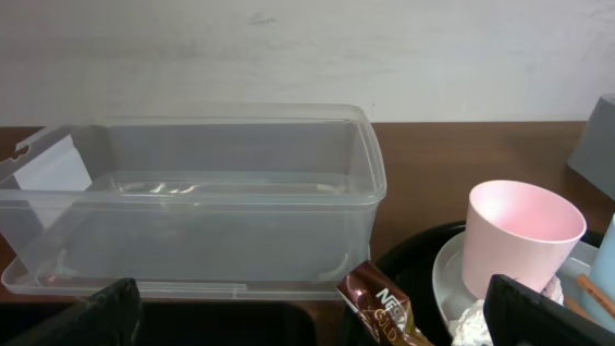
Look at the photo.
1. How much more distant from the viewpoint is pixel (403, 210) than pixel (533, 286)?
149 millimetres
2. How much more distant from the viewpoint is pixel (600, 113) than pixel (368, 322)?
207 millimetres
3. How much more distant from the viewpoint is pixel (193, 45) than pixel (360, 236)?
287 millimetres
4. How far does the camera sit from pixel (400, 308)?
240 millimetres
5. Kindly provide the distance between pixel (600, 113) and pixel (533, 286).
329 millimetres
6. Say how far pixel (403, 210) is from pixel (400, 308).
185 millimetres
